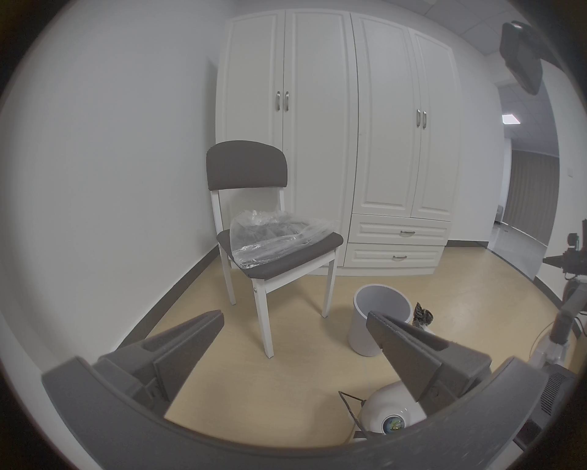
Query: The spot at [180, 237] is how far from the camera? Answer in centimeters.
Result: 83.8 centimeters.
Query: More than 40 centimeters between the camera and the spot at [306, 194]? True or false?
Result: True.
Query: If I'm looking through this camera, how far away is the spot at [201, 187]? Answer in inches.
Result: 39.6 inches.
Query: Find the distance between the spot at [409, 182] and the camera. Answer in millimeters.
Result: 777 millimeters.
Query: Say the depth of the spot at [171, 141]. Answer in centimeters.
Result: 66.2 centimeters.
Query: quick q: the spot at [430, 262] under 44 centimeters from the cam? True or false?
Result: False.
